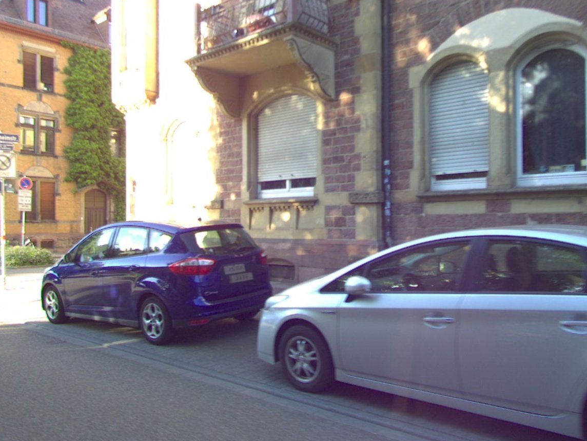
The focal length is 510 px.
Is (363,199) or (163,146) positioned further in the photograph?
(163,146)

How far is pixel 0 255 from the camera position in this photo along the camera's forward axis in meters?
21.7

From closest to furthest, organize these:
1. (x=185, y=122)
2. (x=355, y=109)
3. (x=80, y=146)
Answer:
1. (x=355, y=109)
2. (x=185, y=122)
3. (x=80, y=146)

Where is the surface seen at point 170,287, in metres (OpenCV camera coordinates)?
(-1.52, 0.81, 6.41)

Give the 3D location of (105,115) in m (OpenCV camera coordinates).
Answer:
(-10.86, -5.89, 30.01)

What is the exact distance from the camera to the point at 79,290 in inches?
303

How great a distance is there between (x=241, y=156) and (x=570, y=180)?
20.0 ft

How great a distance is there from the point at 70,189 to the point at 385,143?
2478cm

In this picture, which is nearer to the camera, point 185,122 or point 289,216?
point 289,216

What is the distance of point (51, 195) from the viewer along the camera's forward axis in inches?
1119

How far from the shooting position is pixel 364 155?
851cm

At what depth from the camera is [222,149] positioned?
35.9 feet

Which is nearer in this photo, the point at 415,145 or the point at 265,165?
the point at 415,145

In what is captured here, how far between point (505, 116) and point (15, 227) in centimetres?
2639

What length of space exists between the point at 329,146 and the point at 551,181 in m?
3.62

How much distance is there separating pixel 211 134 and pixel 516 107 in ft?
20.9

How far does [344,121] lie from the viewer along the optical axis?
8.82 metres

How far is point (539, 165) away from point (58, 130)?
2723 cm

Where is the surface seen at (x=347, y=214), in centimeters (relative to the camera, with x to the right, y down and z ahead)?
(93, -11, 876)

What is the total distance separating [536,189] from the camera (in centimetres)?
684

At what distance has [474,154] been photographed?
7.72m

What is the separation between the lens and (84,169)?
2861 centimetres

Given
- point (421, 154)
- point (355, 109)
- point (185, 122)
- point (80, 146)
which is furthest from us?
point (80, 146)
